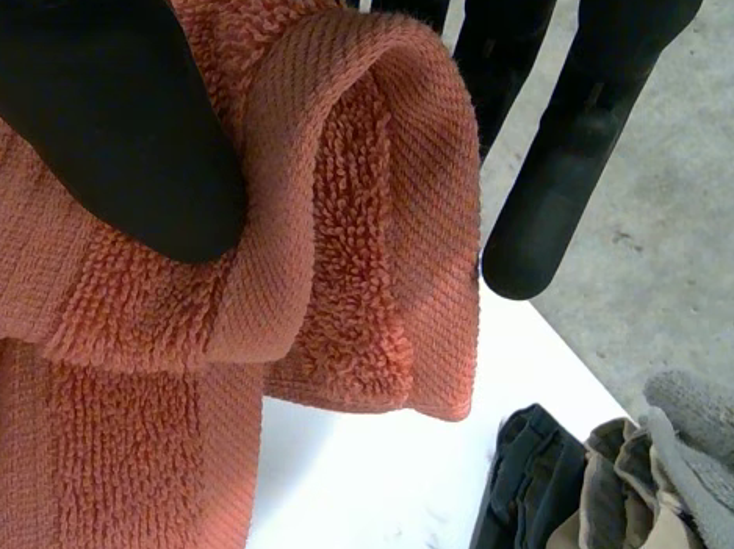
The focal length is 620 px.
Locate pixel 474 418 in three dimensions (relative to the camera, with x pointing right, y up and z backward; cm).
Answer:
(6.5, -8.7, -37.6)

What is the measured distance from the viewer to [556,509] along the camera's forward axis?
0.932 ft

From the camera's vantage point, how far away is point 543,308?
2.065ft

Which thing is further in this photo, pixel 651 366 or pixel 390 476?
pixel 651 366

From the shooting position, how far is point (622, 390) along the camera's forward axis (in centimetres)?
62.8

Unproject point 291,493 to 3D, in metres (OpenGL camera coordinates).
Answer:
(-0.029, -0.084, -0.235)

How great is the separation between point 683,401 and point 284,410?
0.187 m

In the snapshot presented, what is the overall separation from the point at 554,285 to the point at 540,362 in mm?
114

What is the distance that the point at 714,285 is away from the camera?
57.2 cm

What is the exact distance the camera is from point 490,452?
14.28 inches

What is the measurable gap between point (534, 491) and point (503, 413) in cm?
9.8

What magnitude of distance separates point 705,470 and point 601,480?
7.5cm

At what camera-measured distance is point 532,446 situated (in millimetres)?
346

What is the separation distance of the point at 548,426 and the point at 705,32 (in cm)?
37.3

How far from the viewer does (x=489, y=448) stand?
1.199 feet

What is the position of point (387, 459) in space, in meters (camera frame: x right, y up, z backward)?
(0.009, -0.087, -0.290)

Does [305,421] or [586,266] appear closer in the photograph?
[305,421]

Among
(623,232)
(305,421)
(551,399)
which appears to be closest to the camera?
(305,421)

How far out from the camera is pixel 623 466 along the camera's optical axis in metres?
0.321

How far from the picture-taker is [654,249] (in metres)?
0.580

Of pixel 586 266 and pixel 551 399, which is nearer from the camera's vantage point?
pixel 551 399

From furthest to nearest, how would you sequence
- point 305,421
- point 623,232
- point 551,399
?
point 623,232
point 551,399
point 305,421

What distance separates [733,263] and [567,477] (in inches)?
14.15
